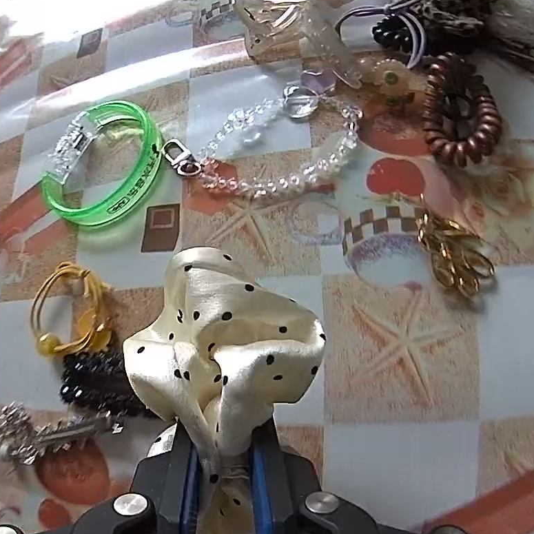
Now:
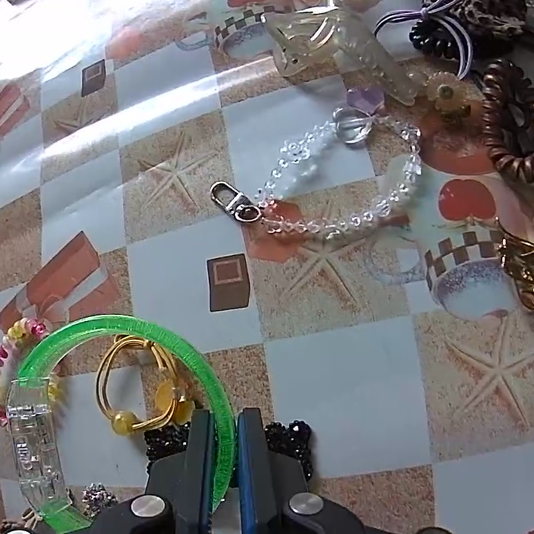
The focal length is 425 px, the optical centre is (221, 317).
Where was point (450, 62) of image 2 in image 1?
[405, 55]
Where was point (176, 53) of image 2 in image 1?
[163, 28]
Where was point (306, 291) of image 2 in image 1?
[227, 242]
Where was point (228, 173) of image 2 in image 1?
[182, 134]
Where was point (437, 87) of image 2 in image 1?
[383, 72]
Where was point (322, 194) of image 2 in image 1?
[259, 159]
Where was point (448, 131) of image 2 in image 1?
[391, 116]
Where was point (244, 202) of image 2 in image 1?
[188, 159]
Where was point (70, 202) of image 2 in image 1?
[46, 149]
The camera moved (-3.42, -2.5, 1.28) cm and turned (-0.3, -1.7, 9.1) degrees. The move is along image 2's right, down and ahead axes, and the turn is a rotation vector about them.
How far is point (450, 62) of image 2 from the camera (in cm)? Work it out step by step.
Same point in image 1: (405, 55)
Lens distortion: too large to triangulate
Depth ≈ 16.0 cm
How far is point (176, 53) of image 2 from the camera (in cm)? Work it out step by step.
Same point in image 1: (163, 28)
Lens distortion: too large to triangulate
Depth ≈ 22.2 cm
